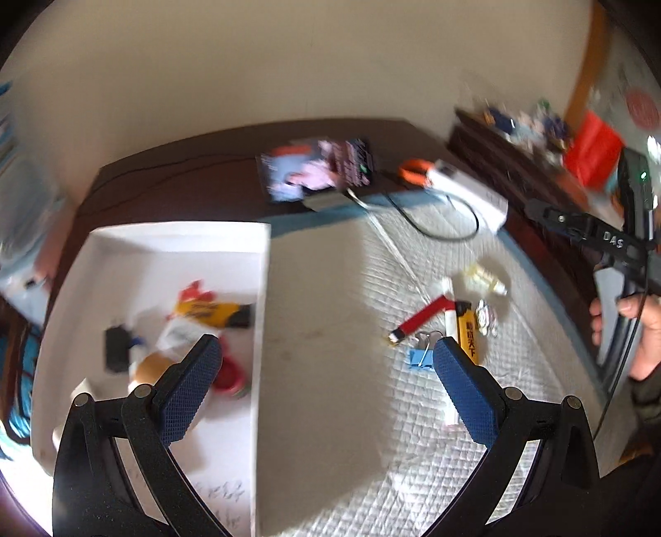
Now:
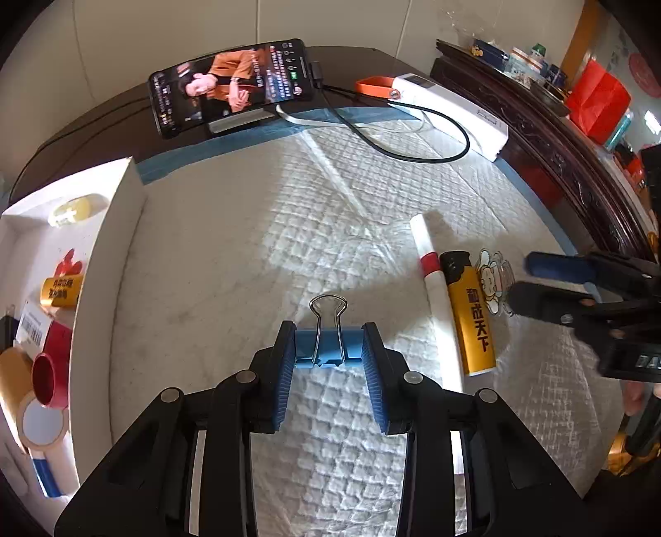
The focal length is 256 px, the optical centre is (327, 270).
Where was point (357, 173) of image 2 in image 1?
[408, 249]
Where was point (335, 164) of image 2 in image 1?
[394, 242]
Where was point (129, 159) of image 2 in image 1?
[263, 225]
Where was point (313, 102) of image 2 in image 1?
[374, 187]
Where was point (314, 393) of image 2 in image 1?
[395, 375]
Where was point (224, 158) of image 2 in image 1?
[321, 230]
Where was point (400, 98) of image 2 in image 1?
[432, 186]
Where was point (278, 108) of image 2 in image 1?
[352, 194]
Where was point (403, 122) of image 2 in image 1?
[434, 207]
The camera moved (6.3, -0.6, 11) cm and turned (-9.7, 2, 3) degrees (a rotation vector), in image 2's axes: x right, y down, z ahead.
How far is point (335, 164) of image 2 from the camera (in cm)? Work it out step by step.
Same point in image 1: (394, 242)
Lens distortion: too large to triangulate
Depth ≈ 18.8 cm
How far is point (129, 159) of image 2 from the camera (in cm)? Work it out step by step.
Same point in image 1: (263, 225)
Lens distortion: too large to triangulate
Depth ≈ 12.4 cm
